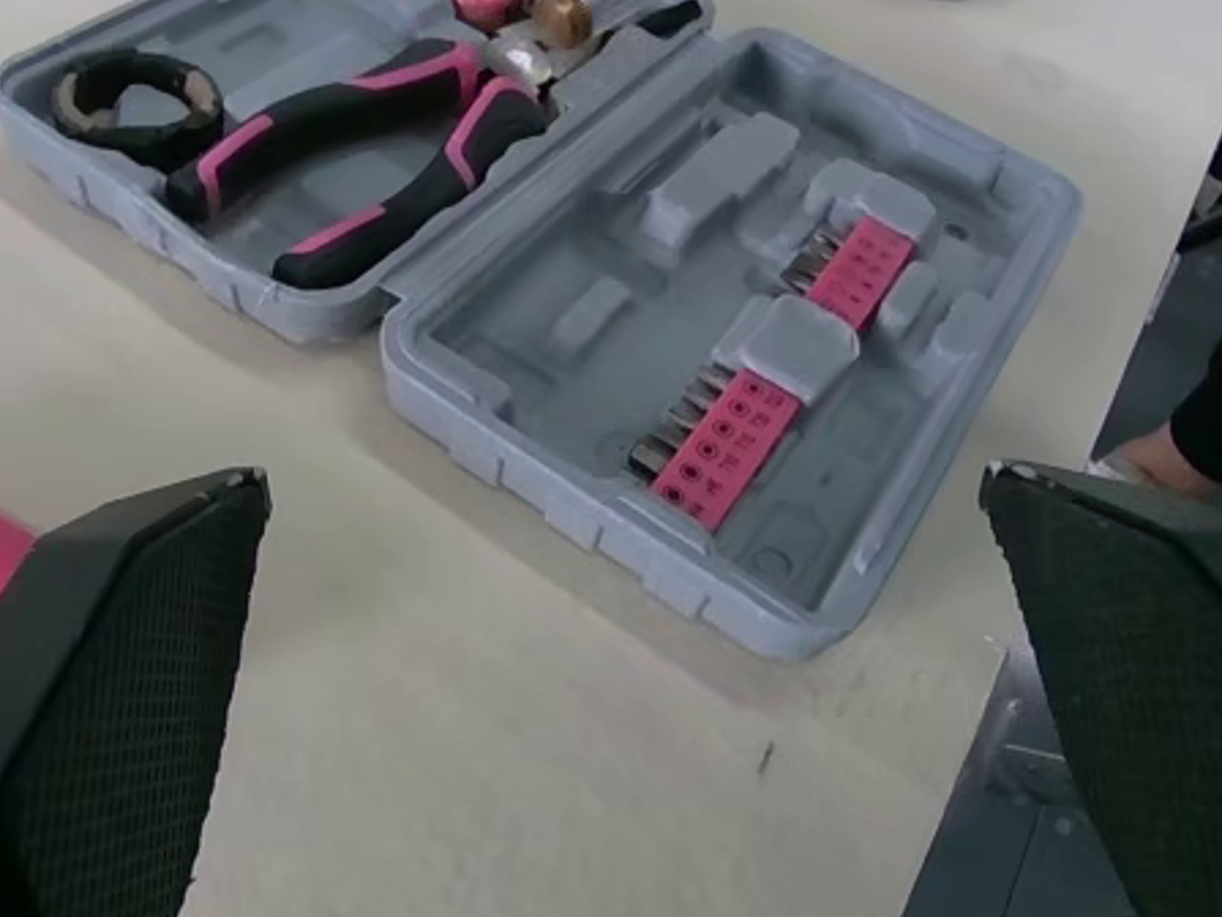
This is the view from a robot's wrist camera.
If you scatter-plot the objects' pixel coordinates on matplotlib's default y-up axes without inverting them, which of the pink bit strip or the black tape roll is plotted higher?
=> the pink bit strip
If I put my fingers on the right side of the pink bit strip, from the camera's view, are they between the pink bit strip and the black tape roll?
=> no
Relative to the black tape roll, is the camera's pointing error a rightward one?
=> yes
